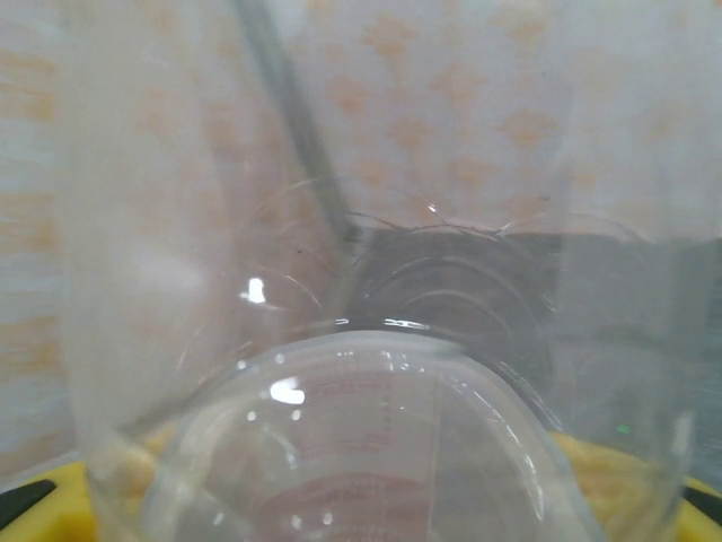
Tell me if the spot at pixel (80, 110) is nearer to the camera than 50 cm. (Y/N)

Y

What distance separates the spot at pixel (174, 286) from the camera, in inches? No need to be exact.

Around 16 in

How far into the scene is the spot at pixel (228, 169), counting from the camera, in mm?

Around 508 mm

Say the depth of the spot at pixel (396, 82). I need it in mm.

Around 524 mm

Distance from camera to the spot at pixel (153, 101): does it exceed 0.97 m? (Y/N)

N

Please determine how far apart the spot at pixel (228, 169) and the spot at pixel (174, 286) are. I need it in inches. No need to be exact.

Around 6 in

